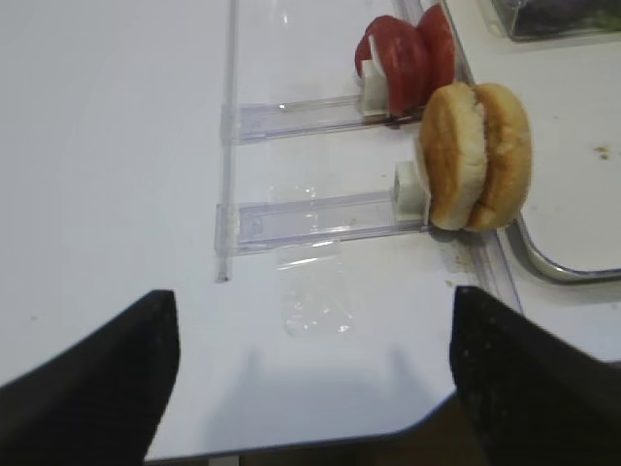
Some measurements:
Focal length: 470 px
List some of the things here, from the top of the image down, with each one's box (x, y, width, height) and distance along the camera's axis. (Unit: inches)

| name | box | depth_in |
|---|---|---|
| red tomato | [418, 4, 38, 95] | 13.6 |
| red tomato | [356, 16, 74, 100] | 13.2 |

